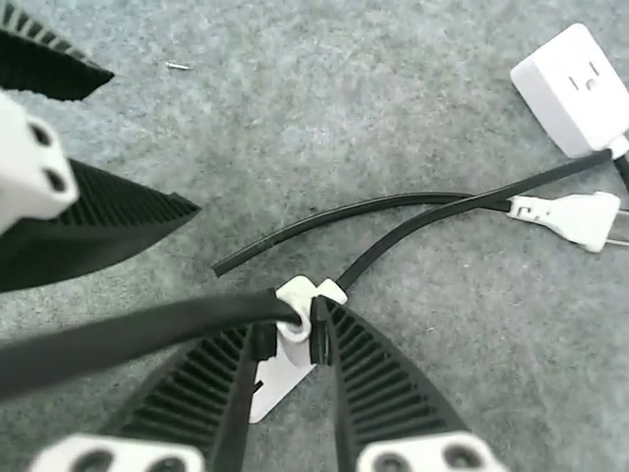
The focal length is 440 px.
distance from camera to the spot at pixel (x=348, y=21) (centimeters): 20.4
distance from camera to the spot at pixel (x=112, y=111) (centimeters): 18.6
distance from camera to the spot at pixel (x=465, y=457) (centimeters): 7.5
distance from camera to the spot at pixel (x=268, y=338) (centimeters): 11.7
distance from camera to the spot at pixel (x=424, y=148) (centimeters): 19.4
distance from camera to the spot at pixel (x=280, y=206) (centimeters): 18.3
